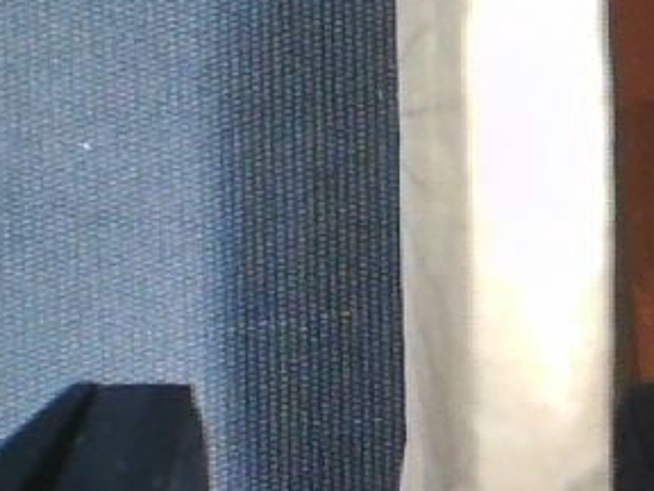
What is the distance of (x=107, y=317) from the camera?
26.2 cm

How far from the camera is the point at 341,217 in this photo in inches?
10.19

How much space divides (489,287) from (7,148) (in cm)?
19.5

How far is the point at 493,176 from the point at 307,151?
178 millimetres

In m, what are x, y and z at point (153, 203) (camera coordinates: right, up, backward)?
(-0.039, 0.010, -0.259)

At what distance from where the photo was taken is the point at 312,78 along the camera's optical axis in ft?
0.842

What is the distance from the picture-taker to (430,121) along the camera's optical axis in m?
0.092

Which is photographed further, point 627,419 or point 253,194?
point 253,194

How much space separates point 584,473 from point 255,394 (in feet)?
0.602

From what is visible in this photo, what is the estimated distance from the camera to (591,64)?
80 millimetres

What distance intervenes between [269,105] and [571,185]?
0.181 metres

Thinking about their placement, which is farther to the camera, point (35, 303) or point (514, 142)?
point (35, 303)

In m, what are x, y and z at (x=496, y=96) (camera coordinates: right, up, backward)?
(0.012, 0.011, -0.081)

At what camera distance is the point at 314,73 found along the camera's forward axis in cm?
25.7

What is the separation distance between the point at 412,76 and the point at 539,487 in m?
0.036

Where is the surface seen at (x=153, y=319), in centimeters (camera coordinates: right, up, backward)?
(-3.9, -1.7, -26.2)

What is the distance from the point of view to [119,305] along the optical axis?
0.262 meters

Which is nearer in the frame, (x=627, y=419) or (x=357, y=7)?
(x=627, y=419)

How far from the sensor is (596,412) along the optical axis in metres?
0.083

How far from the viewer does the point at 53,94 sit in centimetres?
25.7

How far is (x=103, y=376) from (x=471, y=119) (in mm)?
198
